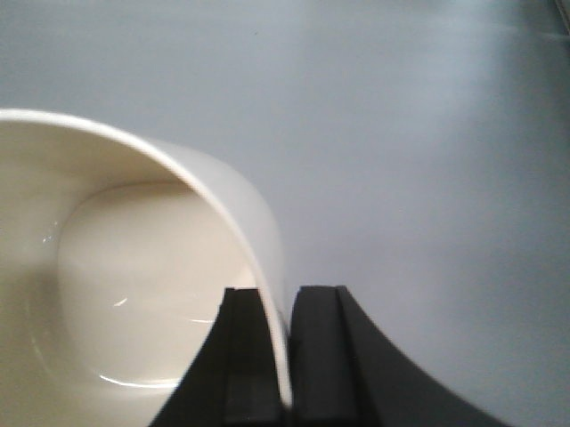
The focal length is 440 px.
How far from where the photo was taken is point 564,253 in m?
1.220

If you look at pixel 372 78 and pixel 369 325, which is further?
pixel 372 78

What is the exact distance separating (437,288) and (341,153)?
517 millimetres

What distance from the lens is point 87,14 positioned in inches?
72.57

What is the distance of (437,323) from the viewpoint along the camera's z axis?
3.618ft

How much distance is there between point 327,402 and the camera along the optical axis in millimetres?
76

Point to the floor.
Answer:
(427, 133)

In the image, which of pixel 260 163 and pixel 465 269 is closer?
pixel 465 269

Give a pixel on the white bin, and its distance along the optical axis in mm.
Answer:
[134,268], 161 mm

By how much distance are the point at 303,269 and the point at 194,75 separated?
34.69 inches

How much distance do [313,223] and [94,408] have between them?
1134 mm

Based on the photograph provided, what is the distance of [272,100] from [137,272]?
1460mm

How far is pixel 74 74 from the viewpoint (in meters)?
1.628

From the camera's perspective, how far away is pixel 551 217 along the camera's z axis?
1.290 meters

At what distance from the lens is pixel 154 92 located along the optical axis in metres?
1.579

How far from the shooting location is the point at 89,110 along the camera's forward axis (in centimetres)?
151.9

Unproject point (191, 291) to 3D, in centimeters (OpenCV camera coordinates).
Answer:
(-3.4, 3.4, 16.3)

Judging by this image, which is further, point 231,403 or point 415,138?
point 415,138

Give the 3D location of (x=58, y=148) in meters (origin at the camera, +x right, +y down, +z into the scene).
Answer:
(-0.067, -0.015, 0.132)
